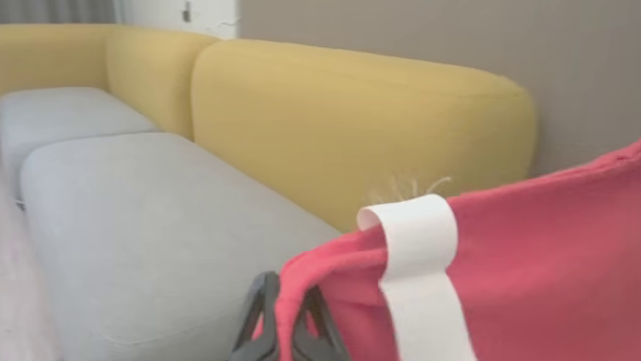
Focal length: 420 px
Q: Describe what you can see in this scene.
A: A sofa with grey seats and a yellow back stands along a plain greyish-brown wall. In the foreground, dark gripper fingers are at a piece of red fabric with a white strip on it. Part of a grey curtain shows in the upper left corner.
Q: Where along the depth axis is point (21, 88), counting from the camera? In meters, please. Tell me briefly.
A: Somewhere near 2.3 metres.
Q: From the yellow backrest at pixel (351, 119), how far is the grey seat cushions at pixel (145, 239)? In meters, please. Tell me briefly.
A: About 0.5 metres, straight-line.
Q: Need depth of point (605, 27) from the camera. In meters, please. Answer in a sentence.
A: I'd say 0.8 metres.
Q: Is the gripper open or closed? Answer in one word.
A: Closed
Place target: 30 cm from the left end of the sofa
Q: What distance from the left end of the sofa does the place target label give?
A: The label gives 30 cm from the left end of the sofa.
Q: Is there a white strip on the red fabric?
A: Yes, there is a white strip on the red fabric.
